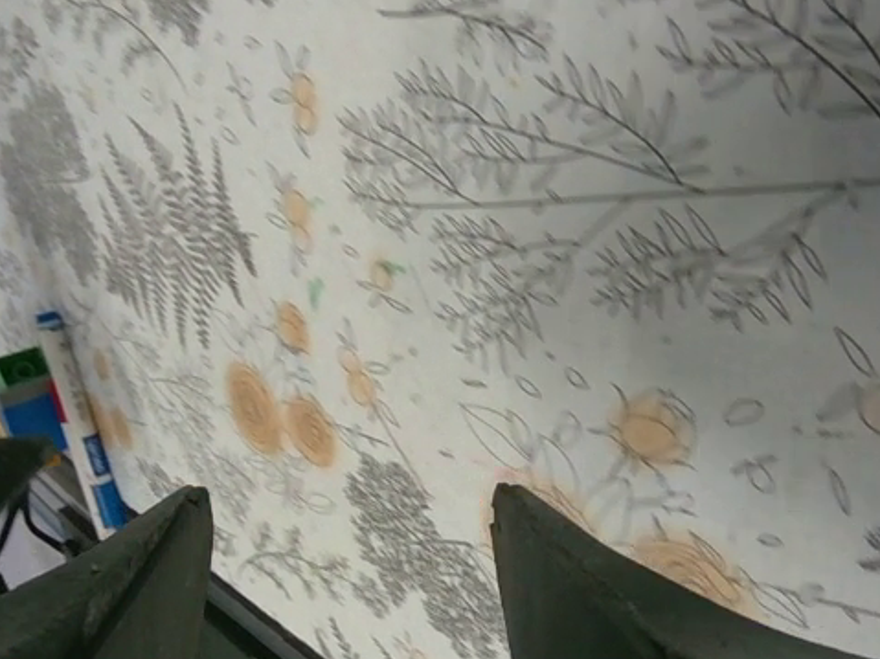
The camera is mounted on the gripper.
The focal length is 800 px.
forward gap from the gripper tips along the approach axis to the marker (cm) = 22
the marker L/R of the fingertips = left
